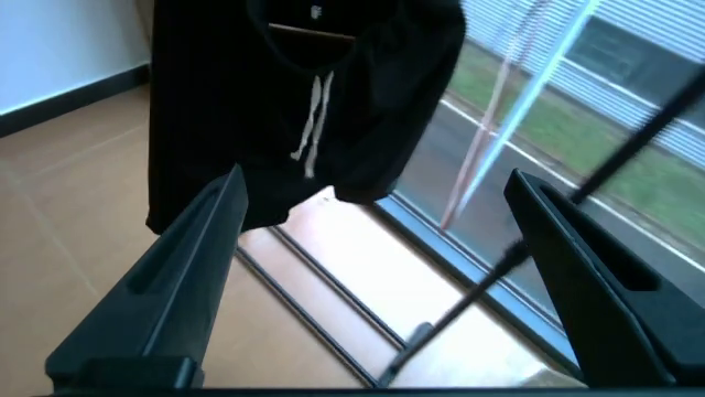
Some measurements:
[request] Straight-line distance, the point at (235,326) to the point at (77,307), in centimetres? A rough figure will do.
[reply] Best guess: 48 centimetres.
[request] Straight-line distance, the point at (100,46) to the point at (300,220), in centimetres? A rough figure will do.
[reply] Best guess: 112 centimetres.
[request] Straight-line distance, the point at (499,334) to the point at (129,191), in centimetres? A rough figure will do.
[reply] Best guess: 142 centimetres.
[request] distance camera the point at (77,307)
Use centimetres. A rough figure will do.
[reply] It's about 108 centimetres away.
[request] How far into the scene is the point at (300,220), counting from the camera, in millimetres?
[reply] 1318 millimetres.
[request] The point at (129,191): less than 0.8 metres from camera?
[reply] No.
